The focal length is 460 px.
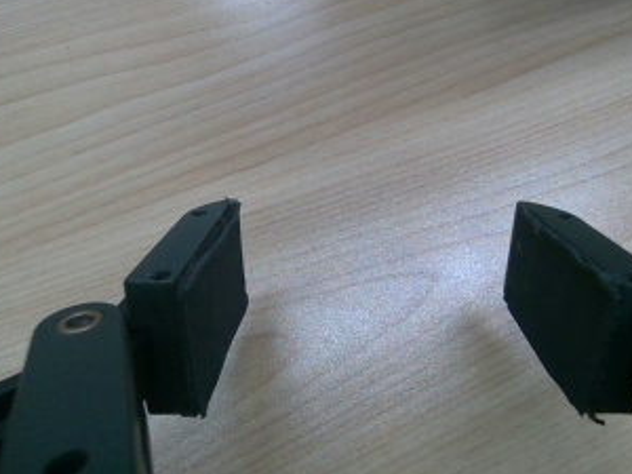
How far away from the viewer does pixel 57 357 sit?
0.209 ft

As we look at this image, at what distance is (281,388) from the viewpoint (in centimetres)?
10.9

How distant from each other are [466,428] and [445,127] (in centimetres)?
9.0

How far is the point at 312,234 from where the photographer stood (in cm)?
12.8

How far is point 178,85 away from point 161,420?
0.11 meters

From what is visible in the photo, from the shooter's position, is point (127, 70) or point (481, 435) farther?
point (127, 70)

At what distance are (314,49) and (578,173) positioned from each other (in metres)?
0.10

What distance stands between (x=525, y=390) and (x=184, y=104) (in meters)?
0.13

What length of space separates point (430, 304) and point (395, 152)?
50 millimetres

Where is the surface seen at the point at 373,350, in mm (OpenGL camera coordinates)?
(14, -28, -111)

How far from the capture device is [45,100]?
162 millimetres

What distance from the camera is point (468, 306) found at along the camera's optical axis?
0.12 meters

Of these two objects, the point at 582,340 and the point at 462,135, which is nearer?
the point at 582,340

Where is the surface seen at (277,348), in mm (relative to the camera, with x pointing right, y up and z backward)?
(-9, -28, -114)

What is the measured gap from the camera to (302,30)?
0.17 meters

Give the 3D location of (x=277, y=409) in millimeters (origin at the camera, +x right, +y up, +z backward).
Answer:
(-9, -40, -107)

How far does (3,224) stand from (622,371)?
157mm

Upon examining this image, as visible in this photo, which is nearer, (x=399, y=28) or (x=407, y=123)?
(x=407, y=123)

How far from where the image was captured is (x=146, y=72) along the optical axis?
0.542 ft

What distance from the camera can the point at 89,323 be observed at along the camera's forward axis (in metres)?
0.07

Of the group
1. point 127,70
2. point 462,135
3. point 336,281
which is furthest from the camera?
point 127,70

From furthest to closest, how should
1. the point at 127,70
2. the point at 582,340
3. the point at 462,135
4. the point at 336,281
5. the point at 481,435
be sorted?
the point at 127,70 → the point at 462,135 → the point at 336,281 → the point at 481,435 → the point at 582,340

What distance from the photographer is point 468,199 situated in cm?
13.0
